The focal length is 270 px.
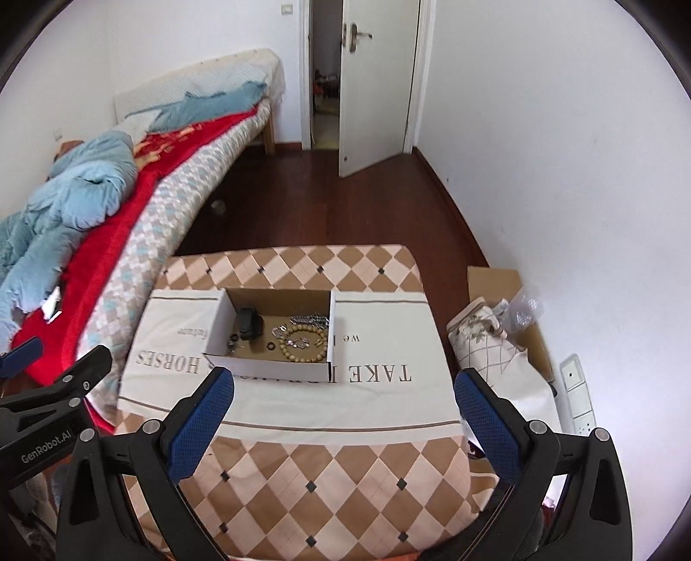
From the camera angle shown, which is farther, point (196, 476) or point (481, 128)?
point (481, 128)

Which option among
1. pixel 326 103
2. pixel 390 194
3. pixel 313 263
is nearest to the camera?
pixel 313 263

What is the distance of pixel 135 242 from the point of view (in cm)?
54.9

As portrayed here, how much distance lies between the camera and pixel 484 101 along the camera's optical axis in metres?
0.898

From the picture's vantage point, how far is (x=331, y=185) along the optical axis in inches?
63.72

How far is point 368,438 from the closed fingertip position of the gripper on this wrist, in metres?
0.264

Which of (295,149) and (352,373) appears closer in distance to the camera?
(352,373)

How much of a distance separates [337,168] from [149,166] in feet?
4.213

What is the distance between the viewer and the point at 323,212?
1415 mm

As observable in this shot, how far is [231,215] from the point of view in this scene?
1.405m

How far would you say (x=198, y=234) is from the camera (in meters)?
1.301

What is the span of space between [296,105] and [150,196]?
159.6 centimetres

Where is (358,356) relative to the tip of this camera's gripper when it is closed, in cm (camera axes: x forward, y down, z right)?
(28.4, 6.3, 2.2)

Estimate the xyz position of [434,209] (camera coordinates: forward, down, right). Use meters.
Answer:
(1.500, -0.508, 0.552)

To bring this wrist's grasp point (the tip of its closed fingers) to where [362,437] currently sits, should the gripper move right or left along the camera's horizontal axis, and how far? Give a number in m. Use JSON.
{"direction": "right", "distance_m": 0.024}

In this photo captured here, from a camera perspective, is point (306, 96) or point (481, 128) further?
point (306, 96)

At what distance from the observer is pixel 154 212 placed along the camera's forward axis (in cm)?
63.1

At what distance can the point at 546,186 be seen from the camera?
654 millimetres

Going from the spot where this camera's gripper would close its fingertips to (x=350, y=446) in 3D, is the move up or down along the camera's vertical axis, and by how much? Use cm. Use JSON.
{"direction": "down", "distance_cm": 17.5}

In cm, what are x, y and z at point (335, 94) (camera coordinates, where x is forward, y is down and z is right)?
(361.7, -339.0, -13.8)

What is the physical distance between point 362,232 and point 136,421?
1.223 meters

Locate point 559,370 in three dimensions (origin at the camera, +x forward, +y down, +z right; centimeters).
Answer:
(60.1, 24.1, 67.3)

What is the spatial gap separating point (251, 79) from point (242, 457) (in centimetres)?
214.4

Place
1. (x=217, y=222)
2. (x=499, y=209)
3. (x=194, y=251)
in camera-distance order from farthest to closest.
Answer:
(x=217, y=222), (x=194, y=251), (x=499, y=209)

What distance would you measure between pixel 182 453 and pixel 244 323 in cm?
33.5

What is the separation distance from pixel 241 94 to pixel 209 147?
0.802m

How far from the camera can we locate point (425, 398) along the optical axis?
370 millimetres
